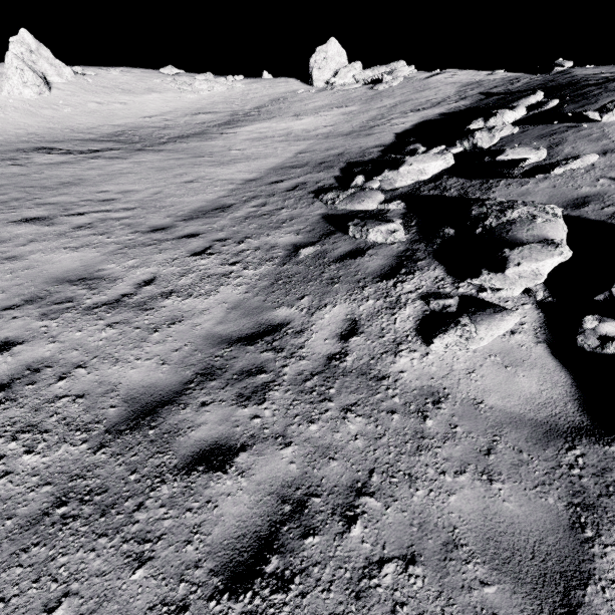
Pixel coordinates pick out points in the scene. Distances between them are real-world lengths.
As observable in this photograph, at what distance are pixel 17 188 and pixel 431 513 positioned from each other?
50.4ft

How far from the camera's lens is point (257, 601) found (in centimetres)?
238

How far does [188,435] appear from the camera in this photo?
11.8 ft

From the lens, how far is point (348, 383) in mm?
3987

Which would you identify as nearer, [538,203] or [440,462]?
[440,462]

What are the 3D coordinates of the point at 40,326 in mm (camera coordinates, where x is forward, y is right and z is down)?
(5262, -4368, 311)

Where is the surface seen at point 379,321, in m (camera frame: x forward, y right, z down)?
(4.59, 1.03, 0.20)

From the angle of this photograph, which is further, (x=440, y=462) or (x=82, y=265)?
(x=82, y=265)

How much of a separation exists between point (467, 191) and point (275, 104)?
21385 millimetres

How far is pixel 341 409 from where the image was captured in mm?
3681

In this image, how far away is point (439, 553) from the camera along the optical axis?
2.51 meters

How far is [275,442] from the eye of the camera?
3.42 meters

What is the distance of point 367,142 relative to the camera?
13255mm

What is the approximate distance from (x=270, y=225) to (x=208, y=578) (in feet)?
22.3

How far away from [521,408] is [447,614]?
2075mm

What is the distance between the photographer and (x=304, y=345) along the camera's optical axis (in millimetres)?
4575

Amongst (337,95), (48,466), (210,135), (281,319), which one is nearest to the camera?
(48,466)

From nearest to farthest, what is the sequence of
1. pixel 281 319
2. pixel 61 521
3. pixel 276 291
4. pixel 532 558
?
1. pixel 532 558
2. pixel 61 521
3. pixel 281 319
4. pixel 276 291

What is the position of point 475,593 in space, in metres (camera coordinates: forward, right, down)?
(2.30, 1.19, 2.03)

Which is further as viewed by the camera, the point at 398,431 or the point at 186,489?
the point at 398,431

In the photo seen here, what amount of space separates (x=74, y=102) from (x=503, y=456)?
32382 millimetres

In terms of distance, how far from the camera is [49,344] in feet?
16.1

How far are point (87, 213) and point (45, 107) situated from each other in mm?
20658
